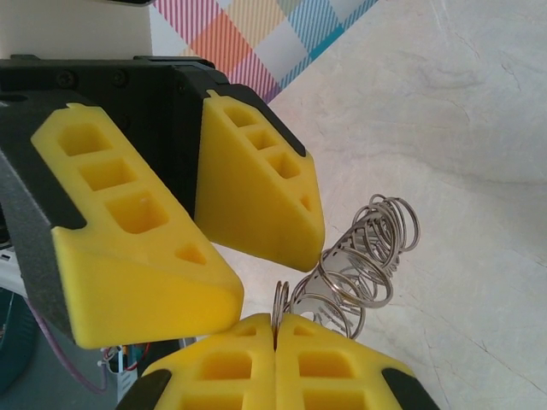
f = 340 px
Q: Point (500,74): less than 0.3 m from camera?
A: no
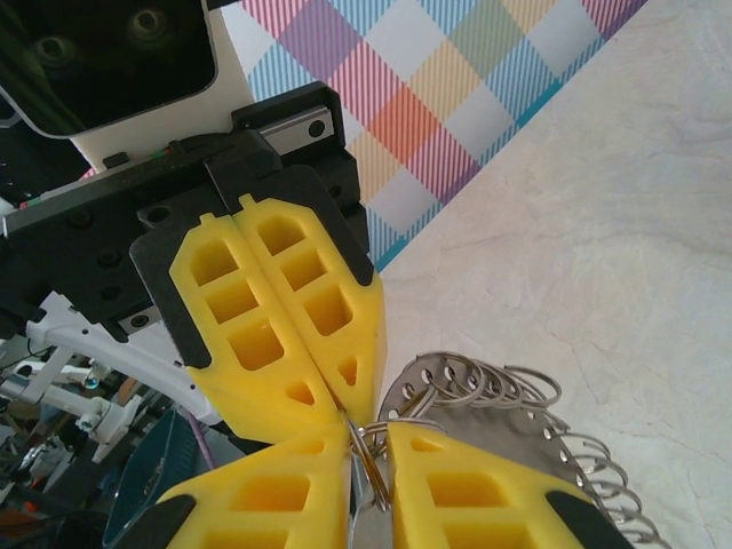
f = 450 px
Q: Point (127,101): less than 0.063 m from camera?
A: no
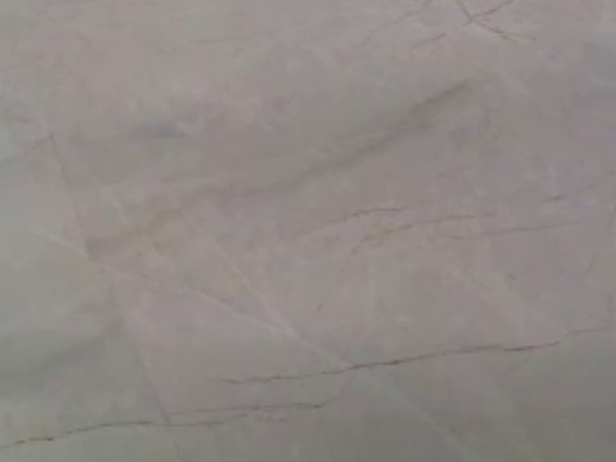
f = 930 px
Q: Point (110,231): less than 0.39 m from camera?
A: yes
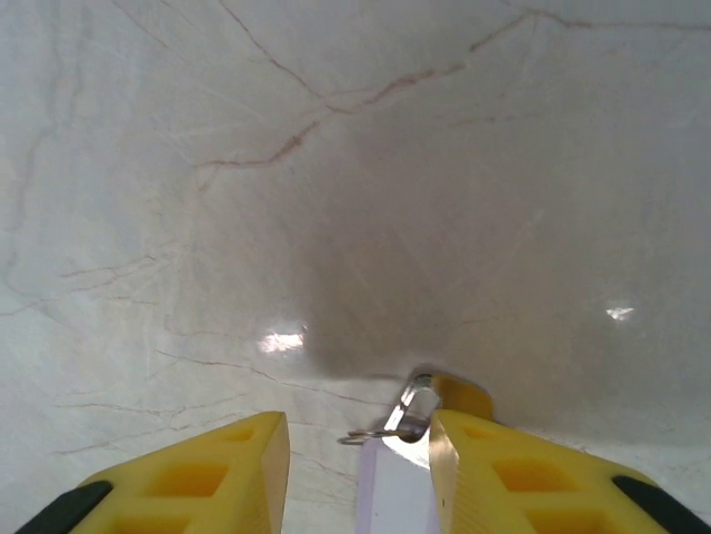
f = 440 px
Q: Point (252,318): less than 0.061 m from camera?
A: no
